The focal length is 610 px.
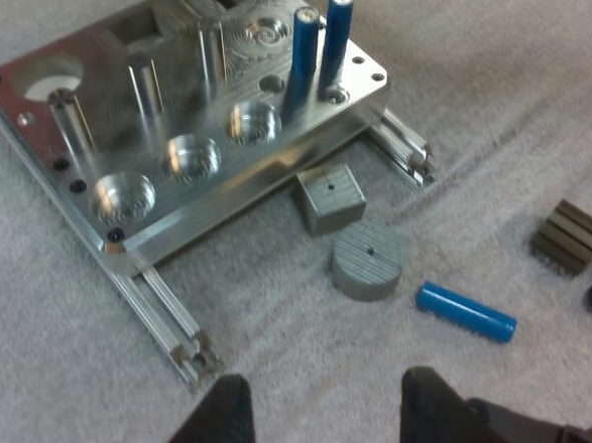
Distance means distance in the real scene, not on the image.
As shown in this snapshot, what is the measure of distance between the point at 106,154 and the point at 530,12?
40.8 centimetres

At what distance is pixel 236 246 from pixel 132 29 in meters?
0.18

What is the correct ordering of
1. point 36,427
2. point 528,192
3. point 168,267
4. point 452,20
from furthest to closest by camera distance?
point 452,20, point 528,192, point 168,267, point 36,427

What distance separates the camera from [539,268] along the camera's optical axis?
0.43m

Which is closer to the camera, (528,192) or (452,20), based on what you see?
(528,192)

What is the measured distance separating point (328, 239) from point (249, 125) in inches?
3.78

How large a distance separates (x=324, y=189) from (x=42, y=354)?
0.21m

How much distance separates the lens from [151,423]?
362mm

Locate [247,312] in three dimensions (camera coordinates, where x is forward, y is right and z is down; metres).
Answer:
(0.401, -0.032, 0.060)

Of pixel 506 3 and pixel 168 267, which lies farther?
pixel 506 3

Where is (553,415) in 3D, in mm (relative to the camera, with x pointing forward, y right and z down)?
(376, 157, 119)

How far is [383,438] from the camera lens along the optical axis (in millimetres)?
365

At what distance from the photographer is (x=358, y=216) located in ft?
1.41

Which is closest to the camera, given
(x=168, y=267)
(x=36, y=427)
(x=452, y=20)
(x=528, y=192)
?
(x=36, y=427)

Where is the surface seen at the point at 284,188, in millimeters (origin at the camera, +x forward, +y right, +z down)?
(452, -8, -24)

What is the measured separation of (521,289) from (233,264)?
198 millimetres

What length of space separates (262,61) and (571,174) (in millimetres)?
249

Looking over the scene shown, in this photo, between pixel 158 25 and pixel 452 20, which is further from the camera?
pixel 452 20

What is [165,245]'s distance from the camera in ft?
1.26

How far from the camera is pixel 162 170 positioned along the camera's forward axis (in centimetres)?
39.0

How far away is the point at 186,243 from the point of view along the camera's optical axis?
0.40m

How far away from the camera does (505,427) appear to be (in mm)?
348

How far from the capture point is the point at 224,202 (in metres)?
0.40
